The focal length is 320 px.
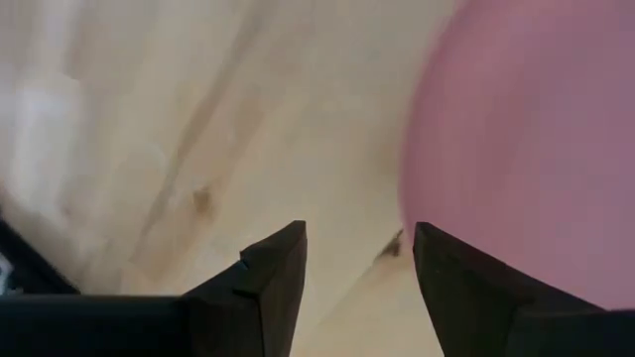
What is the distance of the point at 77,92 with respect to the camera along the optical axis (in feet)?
0.685

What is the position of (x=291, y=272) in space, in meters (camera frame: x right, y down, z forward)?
(-0.007, 0.023, 0.083)

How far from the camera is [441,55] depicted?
135mm

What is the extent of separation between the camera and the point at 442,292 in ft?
0.269

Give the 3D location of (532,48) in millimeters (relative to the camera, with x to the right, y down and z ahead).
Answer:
(83, -52, 124)

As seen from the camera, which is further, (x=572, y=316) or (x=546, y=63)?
(x=546, y=63)

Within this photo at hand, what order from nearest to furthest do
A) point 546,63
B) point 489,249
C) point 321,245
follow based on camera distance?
point 546,63
point 489,249
point 321,245

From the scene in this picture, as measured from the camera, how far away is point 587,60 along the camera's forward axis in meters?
0.119

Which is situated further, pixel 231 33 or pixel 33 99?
pixel 33 99

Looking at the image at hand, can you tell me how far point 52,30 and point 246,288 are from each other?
0.790ft

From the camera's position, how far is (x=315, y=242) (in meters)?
0.177

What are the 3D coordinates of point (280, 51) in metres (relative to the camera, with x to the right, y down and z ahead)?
(-0.020, -0.064, 0.158)

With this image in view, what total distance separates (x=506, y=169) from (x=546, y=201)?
21 mm

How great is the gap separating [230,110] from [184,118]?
33mm

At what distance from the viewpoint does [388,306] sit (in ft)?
0.561

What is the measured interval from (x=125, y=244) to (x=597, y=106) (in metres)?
0.278

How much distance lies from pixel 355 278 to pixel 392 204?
0.047 m

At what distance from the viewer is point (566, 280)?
0.139 meters

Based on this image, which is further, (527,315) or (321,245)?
(321,245)

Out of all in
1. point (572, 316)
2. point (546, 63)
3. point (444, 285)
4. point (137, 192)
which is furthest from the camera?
point (137, 192)

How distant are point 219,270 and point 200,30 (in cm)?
14.1

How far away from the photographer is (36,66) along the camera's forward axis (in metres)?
0.215

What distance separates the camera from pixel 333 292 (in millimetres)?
180
